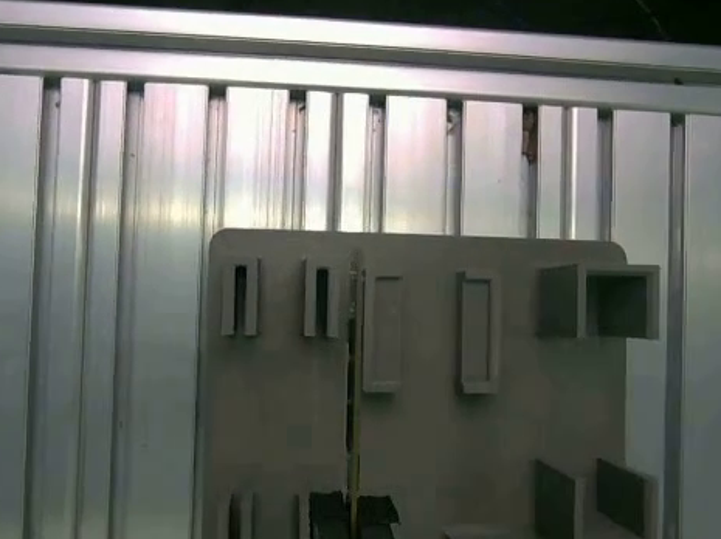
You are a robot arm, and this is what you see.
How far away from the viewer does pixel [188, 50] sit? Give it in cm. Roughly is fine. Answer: 30
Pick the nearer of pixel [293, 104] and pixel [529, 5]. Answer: pixel [293, 104]
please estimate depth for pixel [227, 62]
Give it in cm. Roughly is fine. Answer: 30
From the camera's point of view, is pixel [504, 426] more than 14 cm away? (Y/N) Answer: Y
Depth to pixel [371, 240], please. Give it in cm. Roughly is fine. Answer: 30
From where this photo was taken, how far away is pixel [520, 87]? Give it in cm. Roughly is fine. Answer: 32
